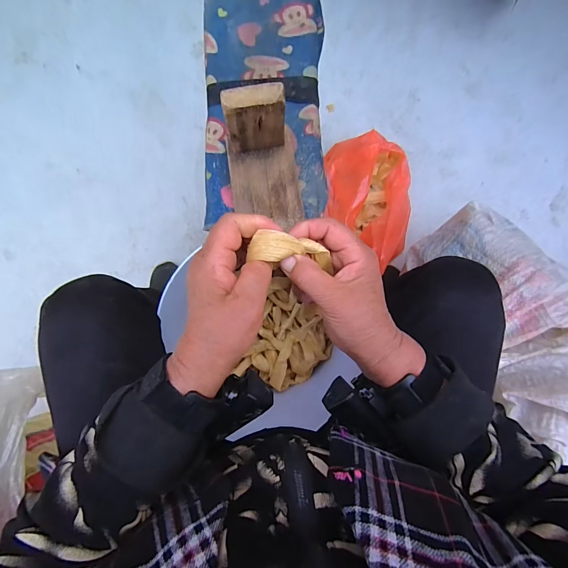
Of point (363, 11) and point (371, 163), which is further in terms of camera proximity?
point (363, 11)

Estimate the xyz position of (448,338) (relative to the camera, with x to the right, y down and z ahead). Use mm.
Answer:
(174, 58, 358)

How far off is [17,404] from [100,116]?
69.9cm

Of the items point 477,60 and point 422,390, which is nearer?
point 422,390

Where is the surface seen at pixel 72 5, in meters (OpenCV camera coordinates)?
(-0.530, -0.695, 0.848)

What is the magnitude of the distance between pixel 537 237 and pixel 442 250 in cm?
43.8

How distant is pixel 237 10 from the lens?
40.7 centimetres

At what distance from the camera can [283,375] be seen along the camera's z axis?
0.63 meters

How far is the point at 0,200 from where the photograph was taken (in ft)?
2.67

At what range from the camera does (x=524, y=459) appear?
10.58 inches

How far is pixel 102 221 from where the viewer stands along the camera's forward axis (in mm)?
825

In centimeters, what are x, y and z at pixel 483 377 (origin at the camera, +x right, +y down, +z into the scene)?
(21.7, 10.2, 37.0)

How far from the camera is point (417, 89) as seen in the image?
2.786 feet

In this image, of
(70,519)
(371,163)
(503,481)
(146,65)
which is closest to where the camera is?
(70,519)

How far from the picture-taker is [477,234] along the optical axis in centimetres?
54.9

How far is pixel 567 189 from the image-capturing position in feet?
2.75

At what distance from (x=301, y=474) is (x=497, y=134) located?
0.95 metres

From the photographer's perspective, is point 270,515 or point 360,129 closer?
point 270,515

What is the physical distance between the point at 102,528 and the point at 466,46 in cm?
113.9

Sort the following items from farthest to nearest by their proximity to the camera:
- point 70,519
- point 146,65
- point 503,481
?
1. point 146,65
2. point 503,481
3. point 70,519

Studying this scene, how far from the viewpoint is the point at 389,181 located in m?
0.77

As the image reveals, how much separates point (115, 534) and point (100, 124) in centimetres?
88.6

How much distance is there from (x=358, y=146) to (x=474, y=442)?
2.148 ft
